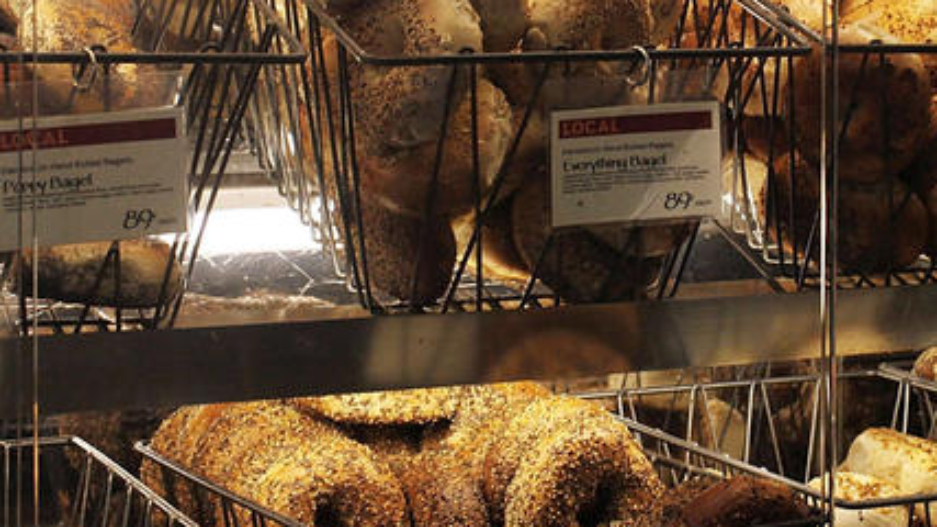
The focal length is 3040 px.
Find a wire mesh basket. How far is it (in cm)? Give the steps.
Position in the image: (503, 132)
Opposite edges: (253, 137), (788, 128)
Apparent span = sqrt((788 - 253)^2 + (137 - 128)^2) = 535 px
Actual span ≈ 33.6 cm
Distance from the camera = focal length * actual span / apparent span = 3040 * 33.6 / 535 = 190.9 cm
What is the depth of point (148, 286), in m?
1.826
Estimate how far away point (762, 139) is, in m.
2.063
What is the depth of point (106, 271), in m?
1.808
